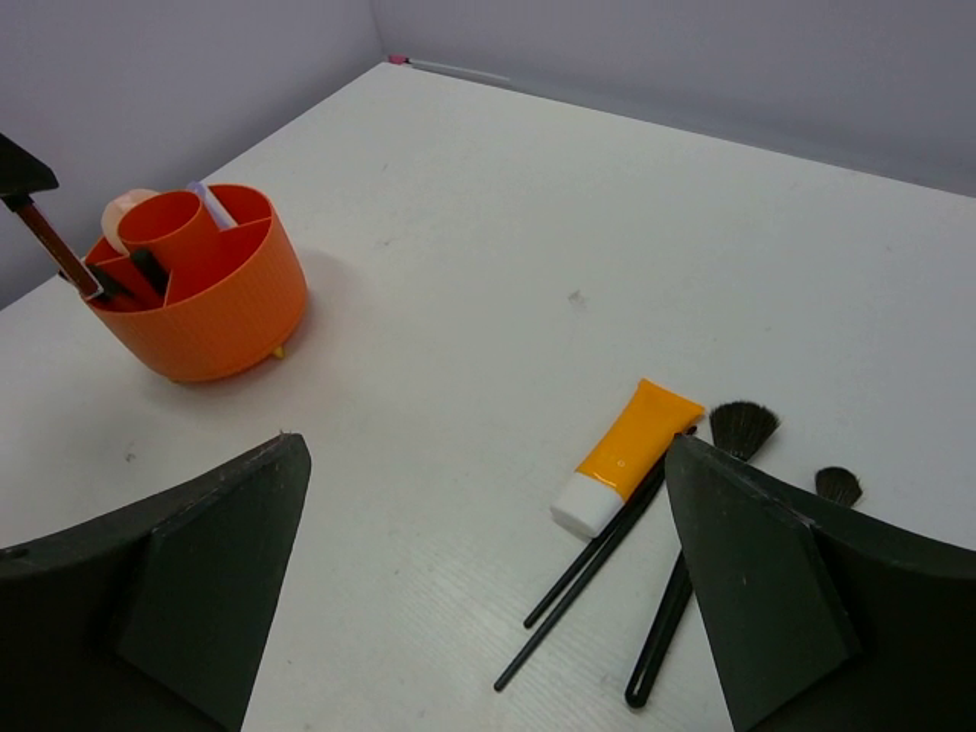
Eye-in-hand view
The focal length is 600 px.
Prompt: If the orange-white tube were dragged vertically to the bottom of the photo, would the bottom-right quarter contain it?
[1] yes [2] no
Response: [1]

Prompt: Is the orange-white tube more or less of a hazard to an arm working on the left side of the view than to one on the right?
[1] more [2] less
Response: [2]

